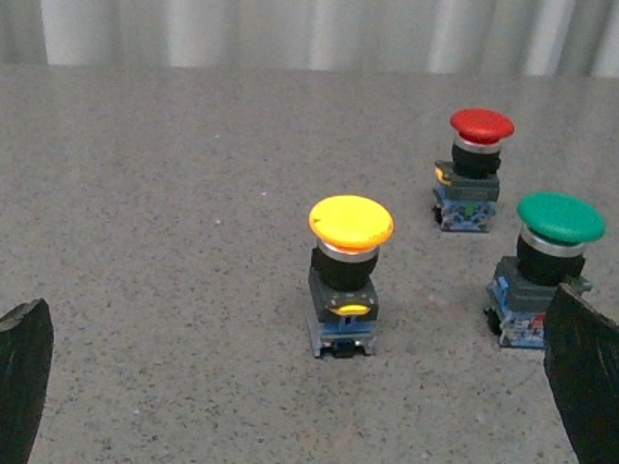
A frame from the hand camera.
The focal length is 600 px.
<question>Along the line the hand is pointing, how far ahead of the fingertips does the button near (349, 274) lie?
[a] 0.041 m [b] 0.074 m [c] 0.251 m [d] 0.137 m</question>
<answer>[d] 0.137 m</answer>
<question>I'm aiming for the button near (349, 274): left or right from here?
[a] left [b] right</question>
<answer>[b] right</answer>
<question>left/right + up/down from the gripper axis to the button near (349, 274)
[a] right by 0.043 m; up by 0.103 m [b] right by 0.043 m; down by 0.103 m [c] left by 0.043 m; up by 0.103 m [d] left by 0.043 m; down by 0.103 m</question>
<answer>[b] right by 0.043 m; down by 0.103 m</answer>
